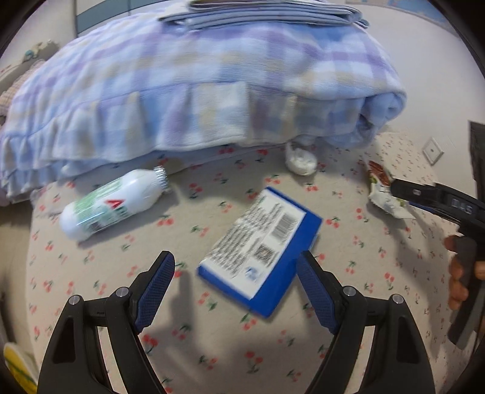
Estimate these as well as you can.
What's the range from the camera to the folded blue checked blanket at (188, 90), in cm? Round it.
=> 12
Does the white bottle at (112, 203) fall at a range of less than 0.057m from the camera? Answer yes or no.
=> no
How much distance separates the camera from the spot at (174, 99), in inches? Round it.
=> 5
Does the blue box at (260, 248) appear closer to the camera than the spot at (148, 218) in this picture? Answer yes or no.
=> yes
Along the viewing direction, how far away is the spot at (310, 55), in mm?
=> 126
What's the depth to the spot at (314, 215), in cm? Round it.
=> 14
